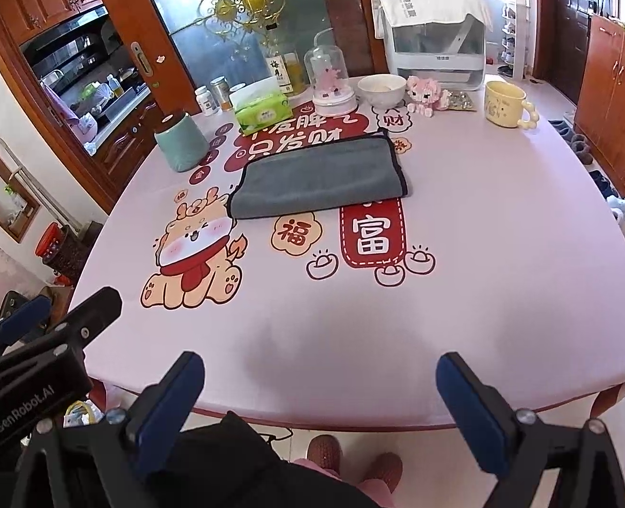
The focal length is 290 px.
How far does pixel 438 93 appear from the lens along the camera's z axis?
520mm

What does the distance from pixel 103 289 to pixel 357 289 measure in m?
0.296

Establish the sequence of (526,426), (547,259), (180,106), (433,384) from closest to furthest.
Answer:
1. (526,426)
2. (433,384)
3. (547,259)
4. (180,106)

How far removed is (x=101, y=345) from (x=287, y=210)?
432 mm

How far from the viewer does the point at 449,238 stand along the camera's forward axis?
376mm

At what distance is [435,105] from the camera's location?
21.82 inches

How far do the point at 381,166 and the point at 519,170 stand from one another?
10.35 inches

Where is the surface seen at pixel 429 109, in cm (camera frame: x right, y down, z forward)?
(25.4, -32.1, 54.8)

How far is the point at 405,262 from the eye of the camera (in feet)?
1.225

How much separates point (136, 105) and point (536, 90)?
3.461 m

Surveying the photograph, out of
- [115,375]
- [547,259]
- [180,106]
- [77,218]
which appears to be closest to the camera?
[547,259]

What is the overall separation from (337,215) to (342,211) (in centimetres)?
1.1

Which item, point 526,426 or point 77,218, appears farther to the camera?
point 77,218

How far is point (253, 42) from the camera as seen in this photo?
2.415ft

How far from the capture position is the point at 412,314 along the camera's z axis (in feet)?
1.084

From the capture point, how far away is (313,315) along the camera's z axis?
0.362 metres

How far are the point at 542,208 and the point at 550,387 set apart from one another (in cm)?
28.5

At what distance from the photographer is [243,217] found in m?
0.483

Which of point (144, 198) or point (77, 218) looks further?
point (77, 218)

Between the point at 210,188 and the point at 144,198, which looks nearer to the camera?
the point at 210,188

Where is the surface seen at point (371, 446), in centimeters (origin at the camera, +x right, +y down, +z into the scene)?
(20.0, 66.1, 83.0)

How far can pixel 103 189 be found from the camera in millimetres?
1251

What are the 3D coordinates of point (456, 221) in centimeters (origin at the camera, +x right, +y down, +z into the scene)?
(21.0, -5.0, 38.9)
